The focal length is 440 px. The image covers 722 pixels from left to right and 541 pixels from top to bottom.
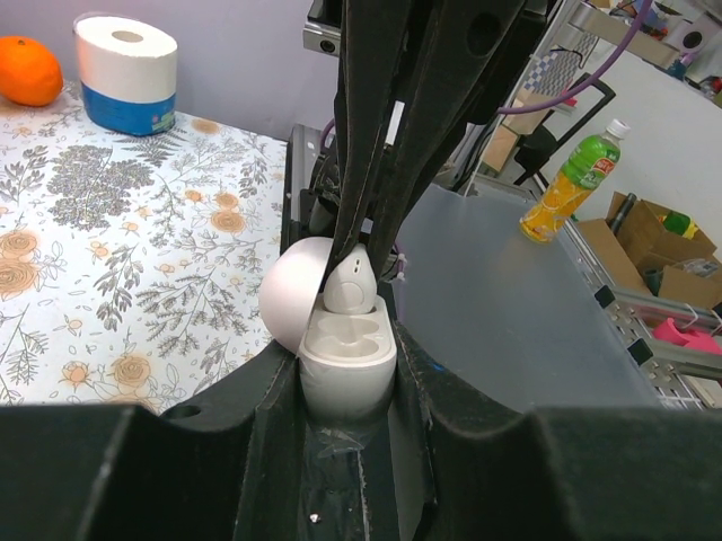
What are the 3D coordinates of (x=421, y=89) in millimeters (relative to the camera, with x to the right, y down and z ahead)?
(18, -49, 116)

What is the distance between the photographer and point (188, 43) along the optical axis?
0.639 metres

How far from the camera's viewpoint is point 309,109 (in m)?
0.738

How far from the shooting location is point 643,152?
2.296m

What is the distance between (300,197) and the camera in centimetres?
60.2

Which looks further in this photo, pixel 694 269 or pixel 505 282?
pixel 694 269

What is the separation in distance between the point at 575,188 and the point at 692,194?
1850 millimetres

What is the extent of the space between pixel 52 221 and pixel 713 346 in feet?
3.171

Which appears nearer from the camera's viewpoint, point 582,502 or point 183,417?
point 582,502

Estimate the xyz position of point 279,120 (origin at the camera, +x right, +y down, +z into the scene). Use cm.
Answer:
(-12.3, -26.0, 74.2)

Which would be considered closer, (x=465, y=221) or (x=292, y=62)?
(x=292, y=62)

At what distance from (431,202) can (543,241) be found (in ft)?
0.706

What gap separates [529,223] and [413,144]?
2.319ft

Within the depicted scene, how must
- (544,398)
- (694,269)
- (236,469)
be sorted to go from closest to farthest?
(236,469)
(544,398)
(694,269)

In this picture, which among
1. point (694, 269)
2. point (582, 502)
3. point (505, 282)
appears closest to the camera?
point (582, 502)

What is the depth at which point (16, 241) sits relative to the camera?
0.400 m

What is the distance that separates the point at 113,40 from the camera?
51.7 centimetres

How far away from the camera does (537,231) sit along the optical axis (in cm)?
75.8

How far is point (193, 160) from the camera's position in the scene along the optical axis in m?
0.584

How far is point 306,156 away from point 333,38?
1.783 ft

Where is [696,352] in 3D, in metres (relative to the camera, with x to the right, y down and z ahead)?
(0.526, 0.119, 0.667)

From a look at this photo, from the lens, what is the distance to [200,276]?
44.9 cm

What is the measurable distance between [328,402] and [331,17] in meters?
0.138
